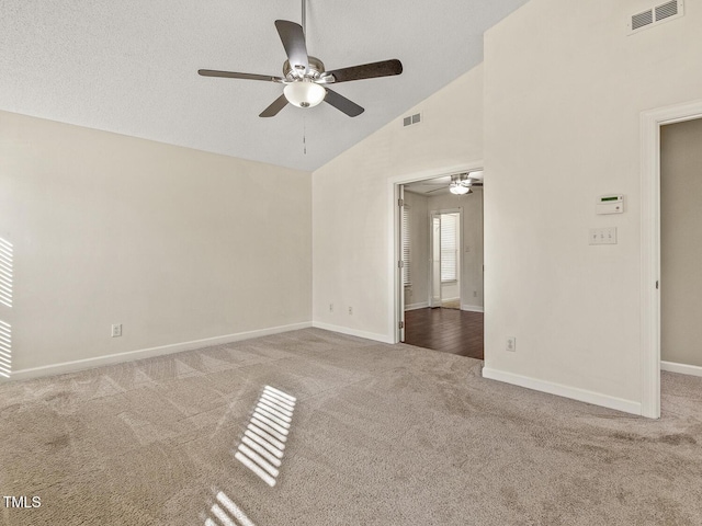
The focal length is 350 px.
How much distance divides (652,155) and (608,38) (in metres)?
1.01

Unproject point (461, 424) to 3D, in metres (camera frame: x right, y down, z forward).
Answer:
(0.77, 1.14, 2.46)

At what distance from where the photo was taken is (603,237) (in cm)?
276

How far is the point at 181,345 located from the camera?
441 centimetres

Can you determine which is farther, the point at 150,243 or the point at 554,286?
the point at 150,243

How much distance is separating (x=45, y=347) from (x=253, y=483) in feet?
10.1

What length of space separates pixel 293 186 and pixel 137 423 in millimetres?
3956

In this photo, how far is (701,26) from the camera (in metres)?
2.37

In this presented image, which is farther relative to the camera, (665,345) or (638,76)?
(665,345)

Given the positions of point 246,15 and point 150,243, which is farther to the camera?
point 150,243

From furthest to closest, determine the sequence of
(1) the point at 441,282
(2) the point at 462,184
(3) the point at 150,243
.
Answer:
1. (1) the point at 441,282
2. (2) the point at 462,184
3. (3) the point at 150,243

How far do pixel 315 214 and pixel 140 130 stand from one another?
268cm

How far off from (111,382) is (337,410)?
7.39ft

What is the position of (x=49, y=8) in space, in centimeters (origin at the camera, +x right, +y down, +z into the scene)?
(-206, -175, 239)

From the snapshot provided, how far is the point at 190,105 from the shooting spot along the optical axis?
11.9 feet

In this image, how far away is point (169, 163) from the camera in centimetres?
430

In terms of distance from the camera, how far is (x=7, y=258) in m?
3.30

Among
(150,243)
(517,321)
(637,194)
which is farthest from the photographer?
(150,243)

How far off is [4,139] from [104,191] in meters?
0.86

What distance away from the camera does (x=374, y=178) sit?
16.1 ft

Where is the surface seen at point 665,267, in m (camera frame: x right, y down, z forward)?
(3.36, 0.05, 3.74)

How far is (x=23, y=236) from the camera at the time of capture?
338 cm

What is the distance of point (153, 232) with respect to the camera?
4184 millimetres
